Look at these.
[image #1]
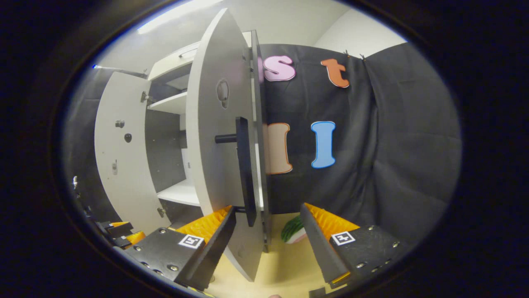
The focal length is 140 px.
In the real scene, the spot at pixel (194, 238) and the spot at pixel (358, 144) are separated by 837mm, point to point.
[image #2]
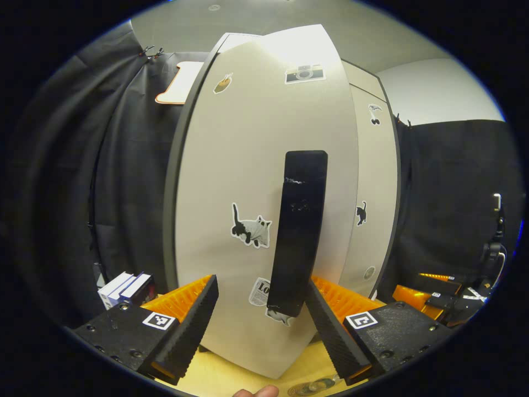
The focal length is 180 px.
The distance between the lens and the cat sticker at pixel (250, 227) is 173mm.
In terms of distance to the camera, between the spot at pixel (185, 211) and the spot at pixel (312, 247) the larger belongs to the spot at pixel (185, 211).
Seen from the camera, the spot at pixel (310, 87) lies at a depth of 144mm.
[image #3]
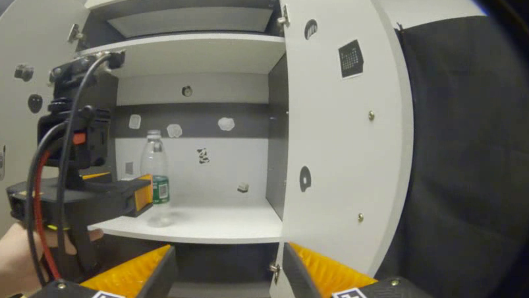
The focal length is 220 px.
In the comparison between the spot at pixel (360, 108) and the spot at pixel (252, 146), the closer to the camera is the spot at pixel (360, 108).
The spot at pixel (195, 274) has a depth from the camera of 483mm.
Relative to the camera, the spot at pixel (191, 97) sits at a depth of 610mm.
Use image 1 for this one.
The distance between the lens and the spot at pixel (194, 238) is 64mm.
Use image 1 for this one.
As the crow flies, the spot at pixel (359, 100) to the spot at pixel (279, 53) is 594mm.
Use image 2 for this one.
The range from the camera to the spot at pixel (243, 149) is 183mm.
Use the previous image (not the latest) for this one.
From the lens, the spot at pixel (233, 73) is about 205mm away.
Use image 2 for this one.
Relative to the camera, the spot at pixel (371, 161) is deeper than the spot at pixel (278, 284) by 201mm.
